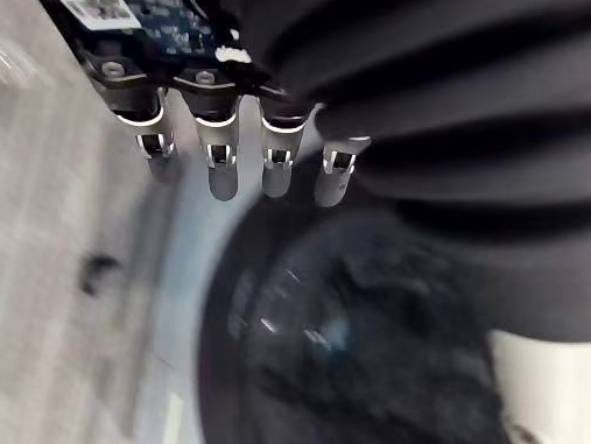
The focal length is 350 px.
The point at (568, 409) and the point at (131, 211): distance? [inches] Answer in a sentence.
In the real scene, the point at (568, 409) and the point at (131, 211) are separated by 24.0 inches, point to point.
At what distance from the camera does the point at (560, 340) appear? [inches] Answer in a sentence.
Seen from the camera, the point at (560, 340) lies at a depth of 4.8 inches.
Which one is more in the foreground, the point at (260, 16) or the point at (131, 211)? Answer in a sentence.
Between the point at (260, 16) and the point at (131, 211), the one that comes first in depth is the point at (260, 16).
